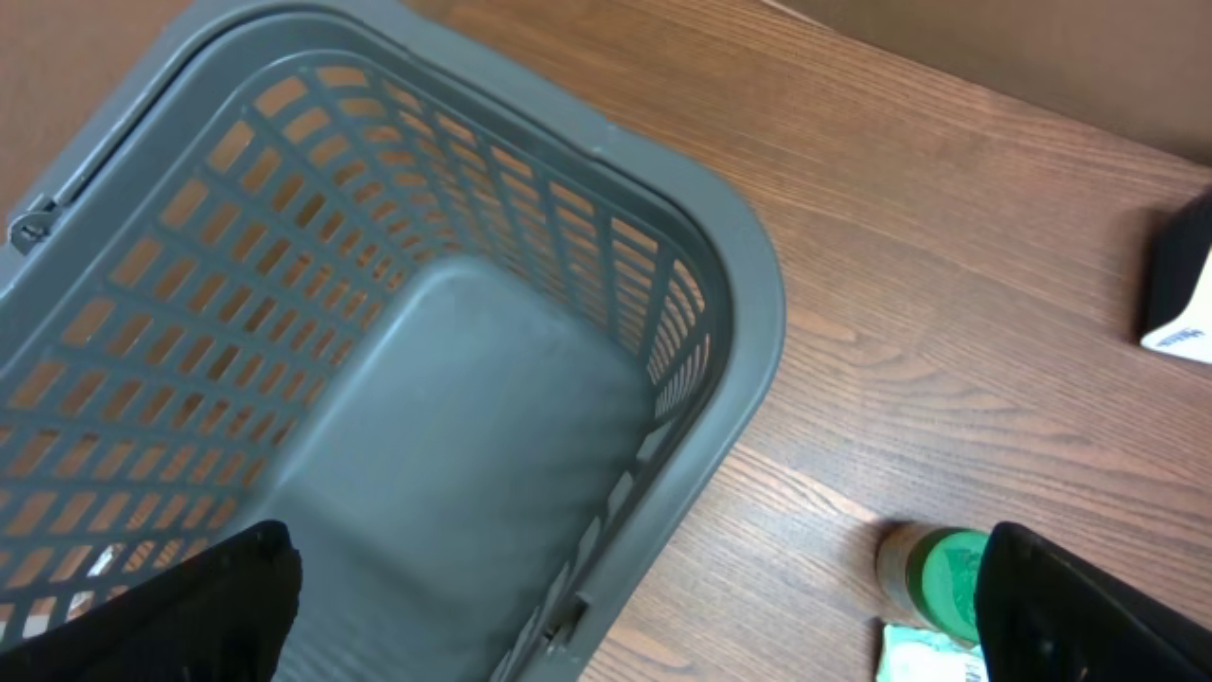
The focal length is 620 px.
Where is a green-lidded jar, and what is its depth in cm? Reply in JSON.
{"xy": [928, 559], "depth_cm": 37.7}
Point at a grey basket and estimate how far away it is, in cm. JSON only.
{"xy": [392, 304], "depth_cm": 50.3}
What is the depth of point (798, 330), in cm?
50.3
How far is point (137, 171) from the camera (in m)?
0.271
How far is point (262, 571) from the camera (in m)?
0.088
